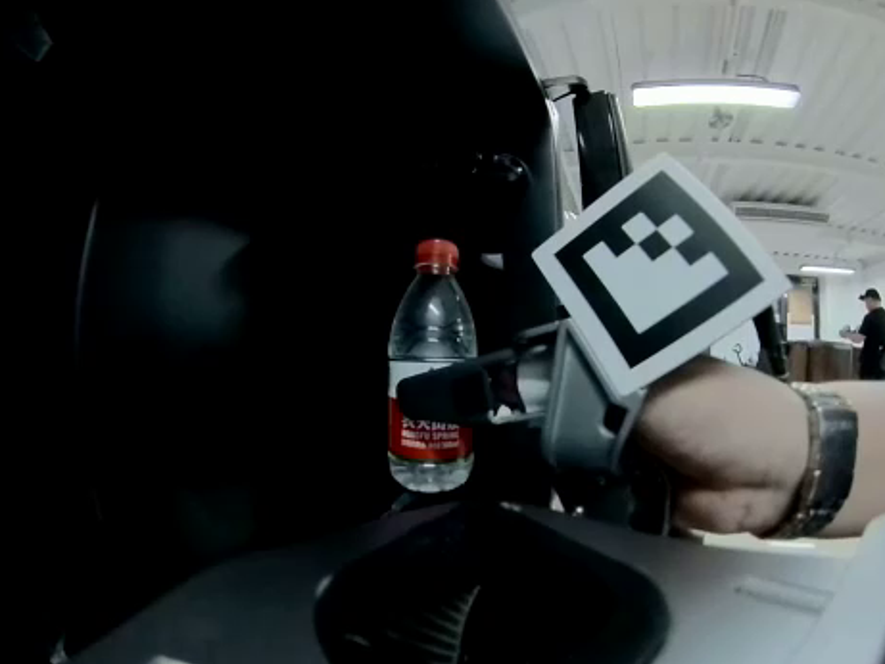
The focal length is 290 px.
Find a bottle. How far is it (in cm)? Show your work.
Position in the image: (432, 327)
Opposite edges: (431, 240), (431, 492)
Size in the image = 492 - 240 = 252 px
True size ~ 17.8 cm
Distance = focal length * true size / size in the image = 290 * 17.8 / 252 = 20.5 cm
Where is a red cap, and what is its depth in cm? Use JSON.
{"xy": [432, 252], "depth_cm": 20.3}
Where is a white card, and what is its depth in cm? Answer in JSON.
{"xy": [659, 269], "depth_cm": 9.9}
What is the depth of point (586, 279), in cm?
11.0
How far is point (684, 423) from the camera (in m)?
0.10
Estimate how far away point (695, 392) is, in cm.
10.3
